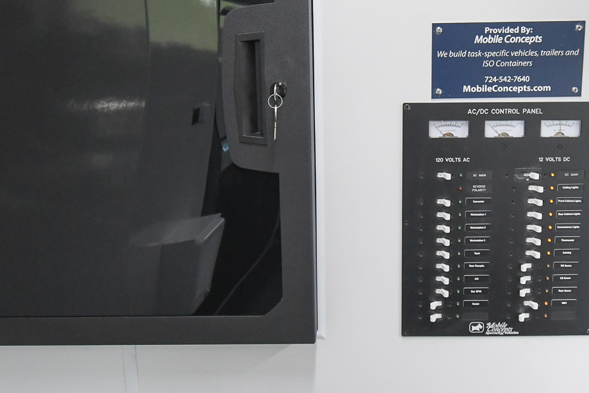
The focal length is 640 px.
Prompt: How long is the blue informational plaque at its longest point? Reply in plain English.
Response: About 20.0 cm, I think.

Prompt: distance from camera to the ac/dc control panel near (501, 218)? Reply in plain English.
Response: Close to 88.4 cm.

